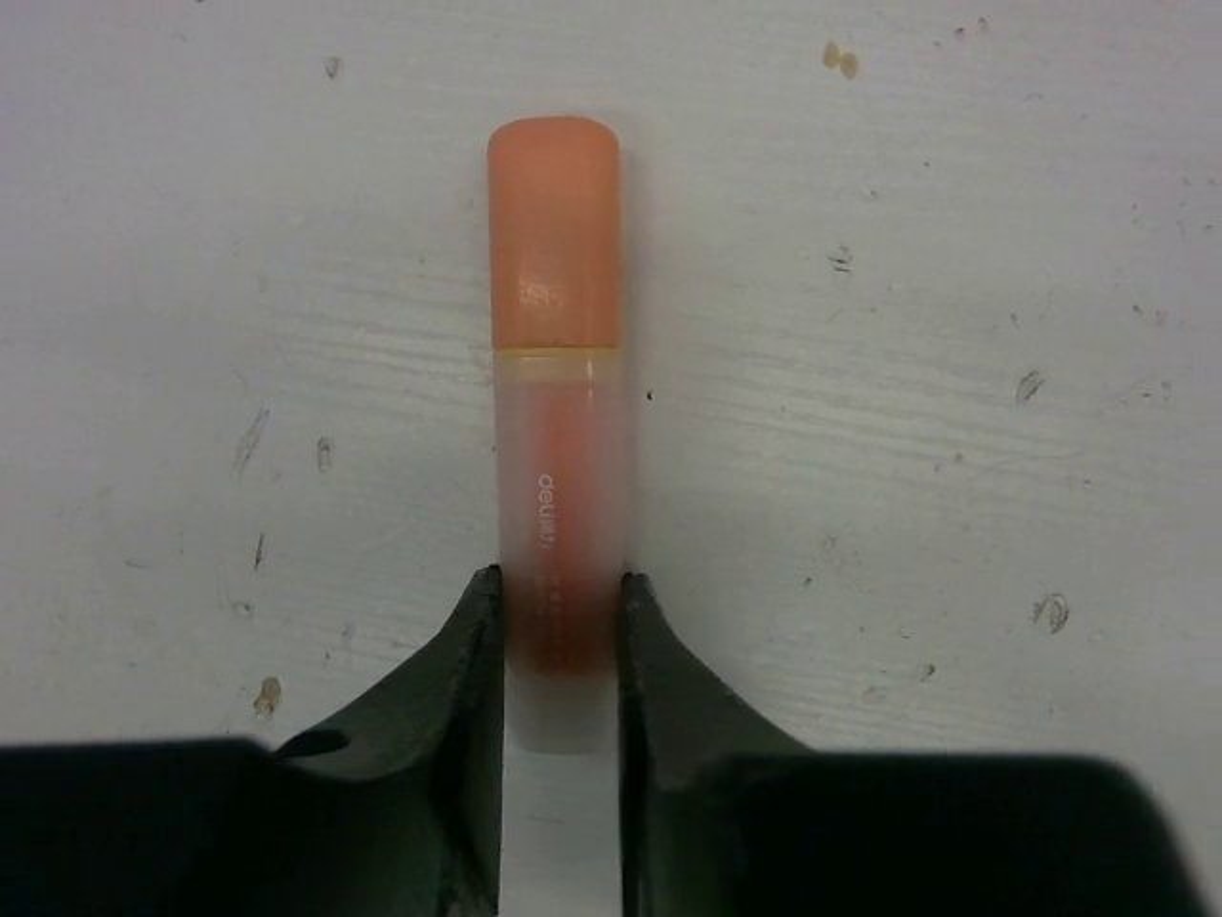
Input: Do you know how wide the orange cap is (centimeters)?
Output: 2.3 centimeters
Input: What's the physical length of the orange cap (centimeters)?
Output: 4.0 centimeters
